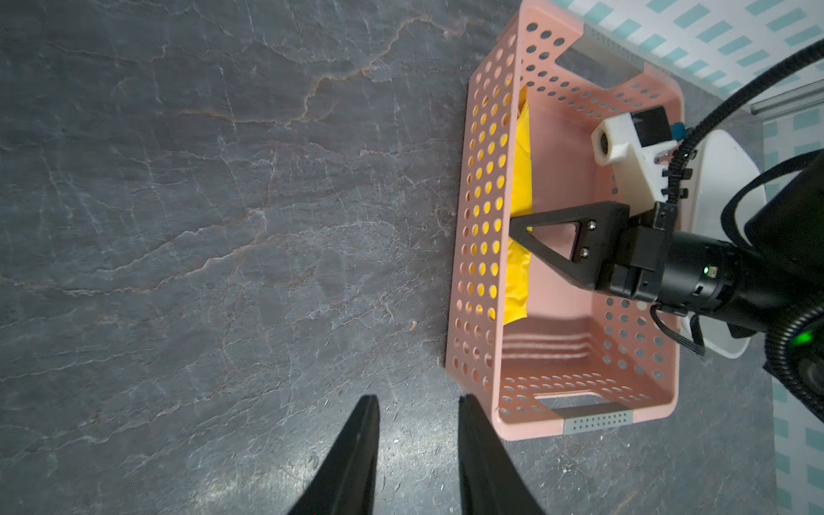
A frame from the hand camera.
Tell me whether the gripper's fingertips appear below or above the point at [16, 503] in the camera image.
Above.
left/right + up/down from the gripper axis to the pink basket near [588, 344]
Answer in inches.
Right by 8.0 in, down by 6.2 in.
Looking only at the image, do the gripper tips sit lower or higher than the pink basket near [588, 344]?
Lower.
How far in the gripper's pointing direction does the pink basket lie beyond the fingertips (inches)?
7.5 in.
